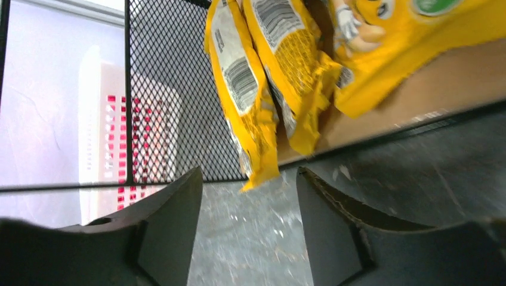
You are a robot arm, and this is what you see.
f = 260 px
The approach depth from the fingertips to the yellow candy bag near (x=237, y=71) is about 5.1cm.
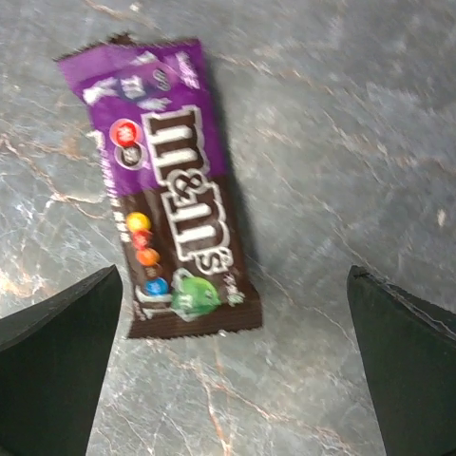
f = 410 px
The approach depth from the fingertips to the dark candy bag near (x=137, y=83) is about 7.5cm.
